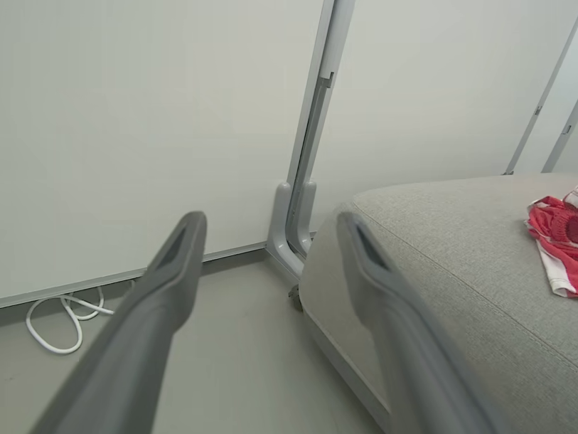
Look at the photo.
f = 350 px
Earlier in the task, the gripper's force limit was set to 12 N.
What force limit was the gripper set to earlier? 12 N
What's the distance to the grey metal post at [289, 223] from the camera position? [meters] 0.902 m
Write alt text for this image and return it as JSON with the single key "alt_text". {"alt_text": "View past two grey gripper fingers of a light upholstered seat with a red and white cloth, beside white panels on metal frames"}
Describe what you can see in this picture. Between two grey gripper fingers, there is a light grey upholstered piece of furniture with a red and white cloth on it, next to white panels with grey metal frames and a white cable on the floor.
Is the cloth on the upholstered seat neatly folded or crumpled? The cloth is crumpled.
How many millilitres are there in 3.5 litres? 3,500 millilitres
